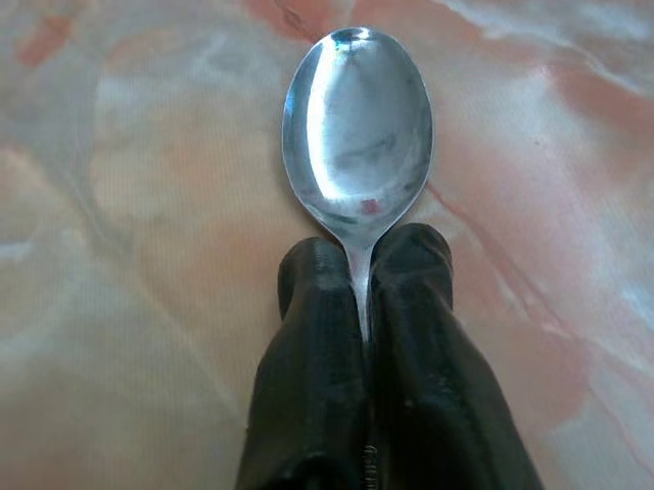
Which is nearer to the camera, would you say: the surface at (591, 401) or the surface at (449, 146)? the surface at (591, 401)
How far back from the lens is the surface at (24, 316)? 12.0 centimetres
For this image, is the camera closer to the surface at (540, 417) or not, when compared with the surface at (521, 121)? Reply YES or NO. YES
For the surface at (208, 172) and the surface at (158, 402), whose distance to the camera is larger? the surface at (208, 172)
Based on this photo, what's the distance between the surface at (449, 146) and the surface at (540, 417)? 7.4 centimetres
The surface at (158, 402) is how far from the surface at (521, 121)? 12.7 centimetres
